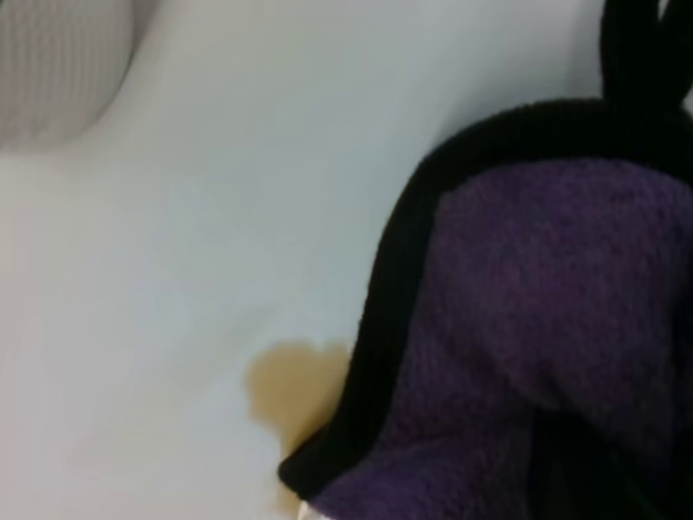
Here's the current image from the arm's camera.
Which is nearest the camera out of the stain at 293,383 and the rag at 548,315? The rag.
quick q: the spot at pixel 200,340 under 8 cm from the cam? No.
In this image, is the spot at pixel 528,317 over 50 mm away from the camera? Yes.
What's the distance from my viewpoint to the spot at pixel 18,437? 16.0 cm.
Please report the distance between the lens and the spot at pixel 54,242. 15.5 cm.
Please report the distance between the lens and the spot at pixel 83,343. 15.6 cm.
